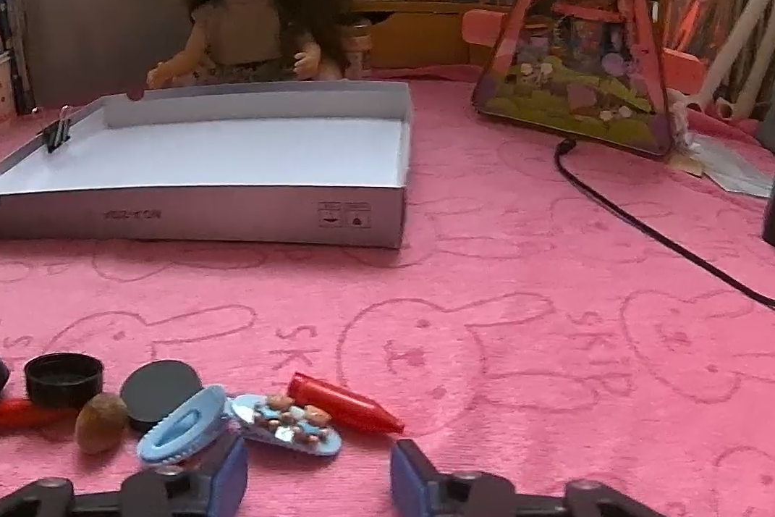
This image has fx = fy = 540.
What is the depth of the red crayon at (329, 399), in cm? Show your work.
Physical size ≈ 4.5 cm
Opposite edges: (289, 383), (402, 430)
Size in pixels = √((402 − 289)² + (430 − 383)²) = 122 px
Distance = focal length × physical size / size in pixels = 540 × 4.5 / 122 = 19.9 cm
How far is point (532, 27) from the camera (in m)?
0.389
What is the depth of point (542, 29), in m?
0.386
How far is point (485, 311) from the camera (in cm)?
23.9
